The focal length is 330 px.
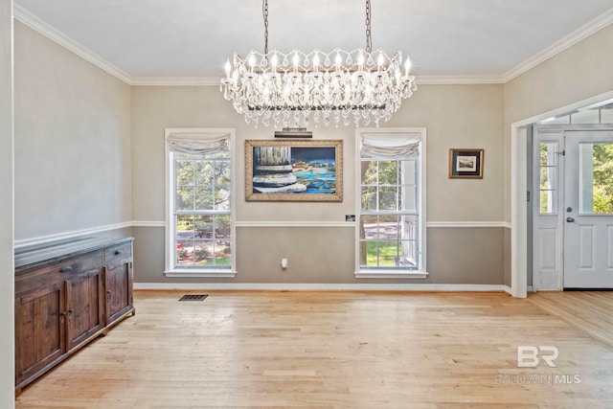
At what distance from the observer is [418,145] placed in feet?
14.7

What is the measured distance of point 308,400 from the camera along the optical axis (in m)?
2.16

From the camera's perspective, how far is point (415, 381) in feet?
7.77

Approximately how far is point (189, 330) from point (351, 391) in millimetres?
1741

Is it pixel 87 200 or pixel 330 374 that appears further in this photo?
pixel 87 200

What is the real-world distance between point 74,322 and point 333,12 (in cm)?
338

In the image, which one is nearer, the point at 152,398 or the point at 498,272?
the point at 152,398

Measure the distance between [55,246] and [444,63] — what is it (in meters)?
4.51

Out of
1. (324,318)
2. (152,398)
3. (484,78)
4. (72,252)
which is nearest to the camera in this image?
(152,398)

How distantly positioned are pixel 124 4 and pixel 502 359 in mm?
4215

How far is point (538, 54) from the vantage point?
3.68 meters

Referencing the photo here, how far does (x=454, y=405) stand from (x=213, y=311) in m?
2.57

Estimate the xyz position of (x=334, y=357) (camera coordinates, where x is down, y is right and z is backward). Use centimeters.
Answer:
(124, 23, -269)

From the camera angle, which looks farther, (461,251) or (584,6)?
(461,251)

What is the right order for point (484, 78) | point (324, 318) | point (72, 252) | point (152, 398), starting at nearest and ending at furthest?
point (152, 398)
point (72, 252)
point (324, 318)
point (484, 78)

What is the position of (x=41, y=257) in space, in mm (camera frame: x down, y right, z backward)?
(391, -1964, -2471)

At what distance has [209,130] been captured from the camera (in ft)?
14.8

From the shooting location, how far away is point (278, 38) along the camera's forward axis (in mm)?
3377

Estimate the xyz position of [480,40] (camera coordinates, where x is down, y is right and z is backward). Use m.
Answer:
(-1.66, 1.76, -3.38)

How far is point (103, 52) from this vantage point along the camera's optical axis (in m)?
3.65

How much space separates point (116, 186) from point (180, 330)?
6.92 ft

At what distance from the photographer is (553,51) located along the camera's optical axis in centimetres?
352

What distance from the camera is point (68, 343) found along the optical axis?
104 inches
